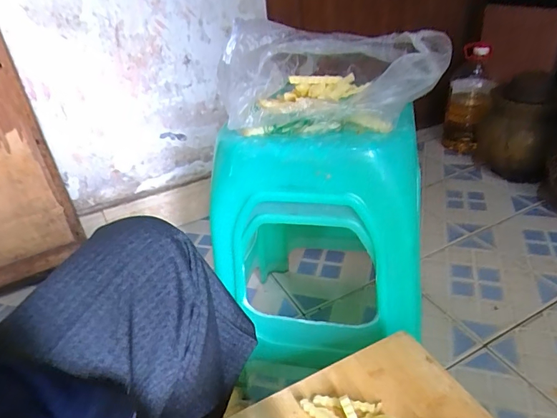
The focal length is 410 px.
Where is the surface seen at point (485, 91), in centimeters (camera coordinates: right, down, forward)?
(66.1, -37.6, 130.0)

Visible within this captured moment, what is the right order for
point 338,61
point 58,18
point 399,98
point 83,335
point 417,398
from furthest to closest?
point 58,18 > point 338,61 > point 399,98 > point 417,398 > point 83,335

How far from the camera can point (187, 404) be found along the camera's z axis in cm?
43.8

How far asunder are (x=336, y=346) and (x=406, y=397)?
173 millimetres

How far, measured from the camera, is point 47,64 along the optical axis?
0.88 m

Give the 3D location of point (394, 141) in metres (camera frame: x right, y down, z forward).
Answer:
(0.136, -0.080, 0.481)

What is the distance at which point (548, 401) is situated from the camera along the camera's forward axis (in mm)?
666

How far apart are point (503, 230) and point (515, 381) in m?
0.44

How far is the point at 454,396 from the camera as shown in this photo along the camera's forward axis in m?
0.43

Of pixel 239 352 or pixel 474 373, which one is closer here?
pixel 239 352

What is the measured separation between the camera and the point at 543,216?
3.474ft

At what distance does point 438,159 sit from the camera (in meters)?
1.38

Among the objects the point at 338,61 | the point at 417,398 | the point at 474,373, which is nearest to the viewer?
the point at 417,398

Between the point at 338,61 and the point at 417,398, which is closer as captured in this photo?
the point at 417,398

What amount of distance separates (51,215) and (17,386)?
32.52 inches

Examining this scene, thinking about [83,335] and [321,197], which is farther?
[321,197]

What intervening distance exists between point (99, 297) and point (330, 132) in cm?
31.1

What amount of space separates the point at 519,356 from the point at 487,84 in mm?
887

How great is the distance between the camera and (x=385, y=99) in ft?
1.61

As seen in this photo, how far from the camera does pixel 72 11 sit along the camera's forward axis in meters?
0.85

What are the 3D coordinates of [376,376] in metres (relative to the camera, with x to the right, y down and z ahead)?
(0.112, 0.192, 0.465)

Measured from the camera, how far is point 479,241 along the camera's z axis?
1004mm

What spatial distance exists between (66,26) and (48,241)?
0.51 meters
